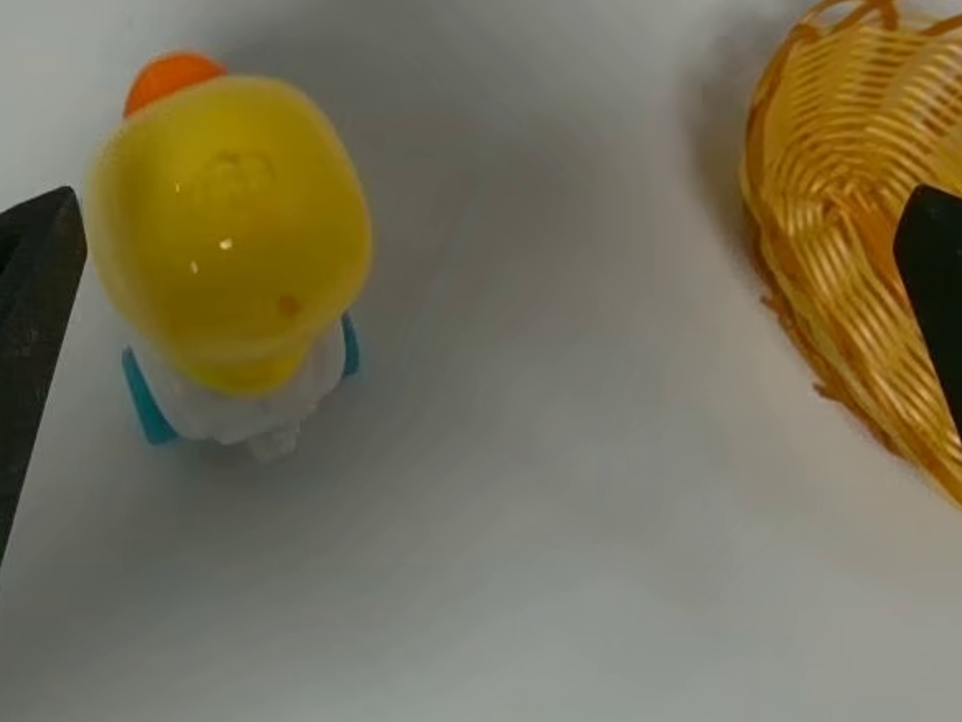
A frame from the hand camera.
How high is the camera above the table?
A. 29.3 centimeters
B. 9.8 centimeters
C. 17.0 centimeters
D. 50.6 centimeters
A.
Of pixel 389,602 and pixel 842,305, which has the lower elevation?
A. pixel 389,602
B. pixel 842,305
A.
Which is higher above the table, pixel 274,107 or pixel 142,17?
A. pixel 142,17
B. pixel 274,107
B.
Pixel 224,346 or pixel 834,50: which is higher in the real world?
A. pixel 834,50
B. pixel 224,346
B.
